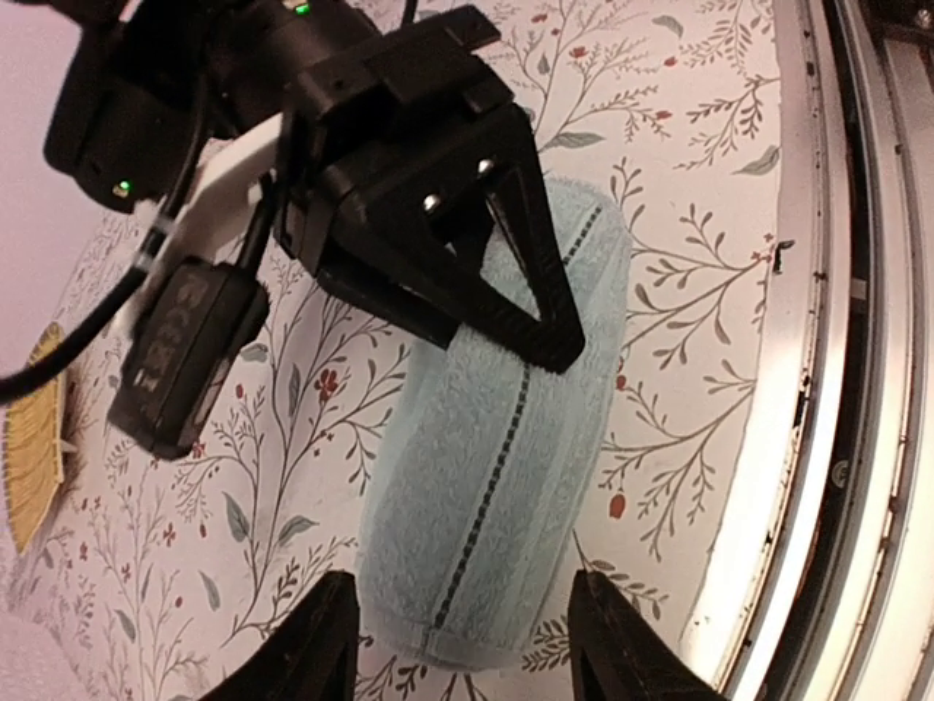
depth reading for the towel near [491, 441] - 13.9 cm
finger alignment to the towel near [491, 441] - 0.8 cm right / 0.2 cm up
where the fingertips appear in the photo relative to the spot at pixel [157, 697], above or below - above
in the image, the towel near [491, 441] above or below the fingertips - above
